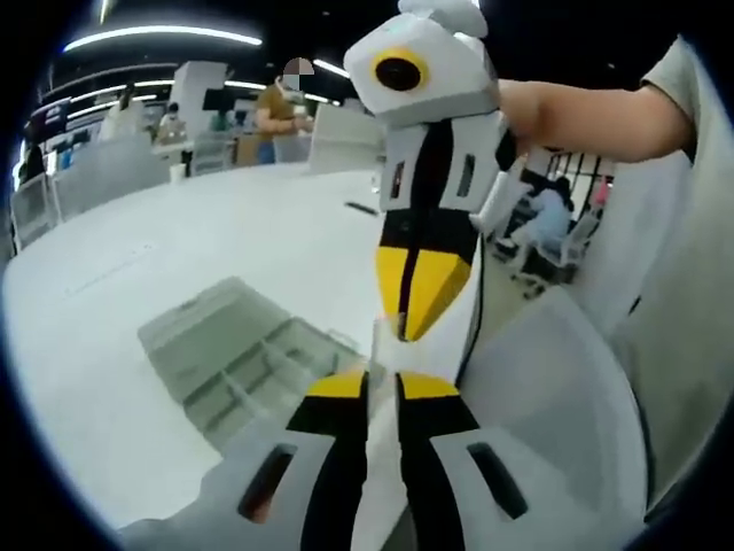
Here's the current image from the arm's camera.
Input: Work out how far point (x=528, y=333) is from the camera's viewpoint.
Output: I'd estimate 0.8 ft.
Input: In this picture, how far from the camera is point (x=303, y=167)?
Output: Roughly 4.2 ft from the viewpoint.
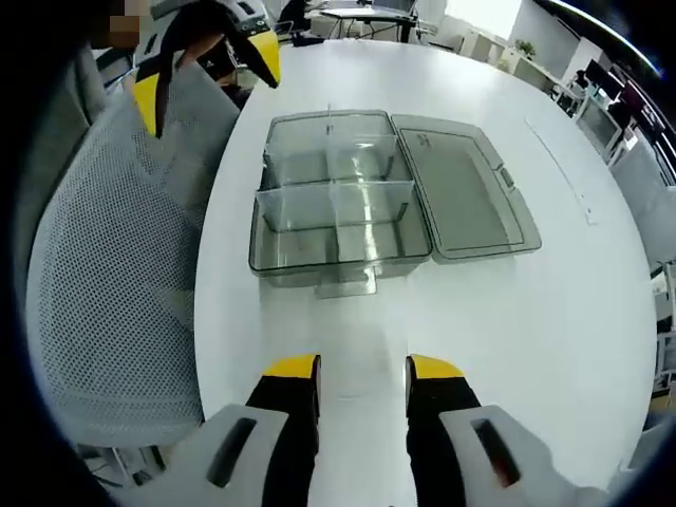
Input: Work out how far point (x=214, y=160) is from the camera's viewpoint.
Output: I'd estimate 0.8 ft.
Input: In this picture, how far from the camera is point (x=294, y=106)?
Output: Roughly 0.9 ft from the viewpoint.
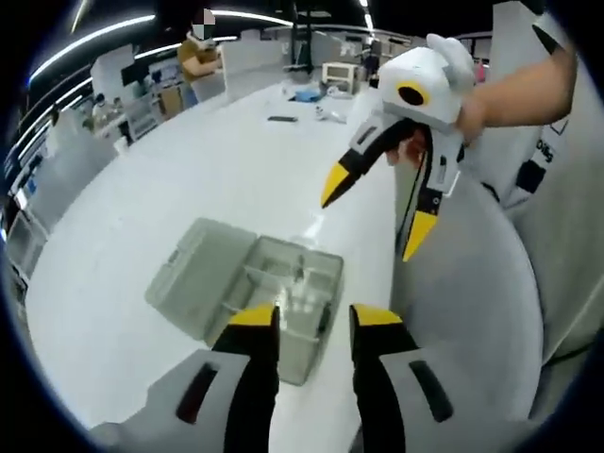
Input: Work out how far point (x=260, y=92) is from the camera's viewpoint.
Output: I'd estimate 3.6 ft.
Input: In this picture, how far from the camera is point (x=358, y=214)?
Output: Roughly 1.2 ft from the viewpoint.
